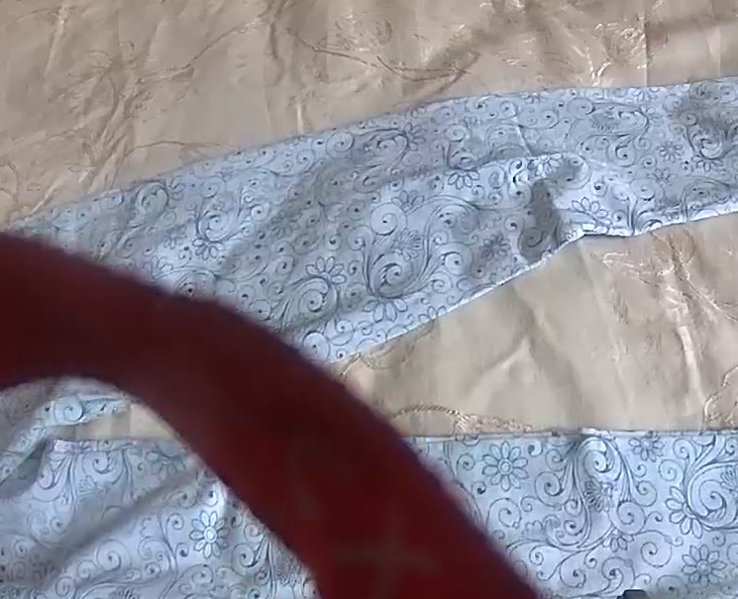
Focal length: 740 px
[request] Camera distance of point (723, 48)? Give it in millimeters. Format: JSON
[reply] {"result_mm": 456}
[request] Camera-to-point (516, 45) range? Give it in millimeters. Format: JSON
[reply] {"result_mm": 486}
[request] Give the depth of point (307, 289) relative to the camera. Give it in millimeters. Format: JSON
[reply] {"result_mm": 404}
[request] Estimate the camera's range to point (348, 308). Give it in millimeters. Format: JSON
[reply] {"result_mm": 390}
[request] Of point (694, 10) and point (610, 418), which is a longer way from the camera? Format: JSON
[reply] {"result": "point (694, 10)"}
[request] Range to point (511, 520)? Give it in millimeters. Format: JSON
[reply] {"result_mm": 315}
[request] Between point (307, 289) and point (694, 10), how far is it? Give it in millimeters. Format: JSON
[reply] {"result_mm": 346}
